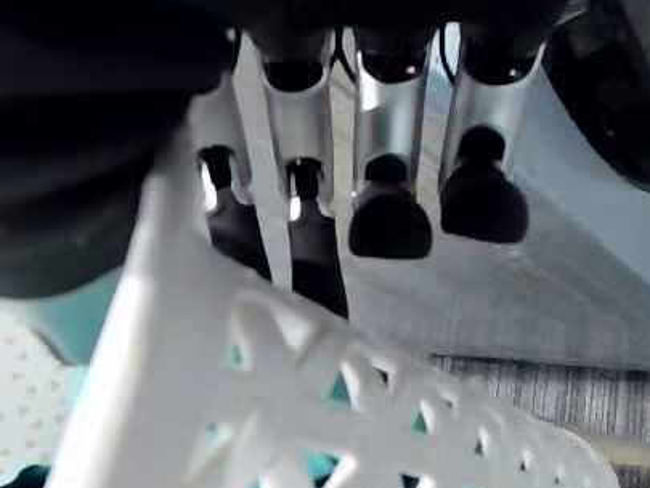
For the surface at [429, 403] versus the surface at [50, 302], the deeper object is the surface at [429, 403].
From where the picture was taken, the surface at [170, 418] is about 92 millimeters away.
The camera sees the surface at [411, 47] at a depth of 122 millimeters.
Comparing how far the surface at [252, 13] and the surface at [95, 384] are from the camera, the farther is the surface at [95, 384].
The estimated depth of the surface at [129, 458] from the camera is 85 millimeters.
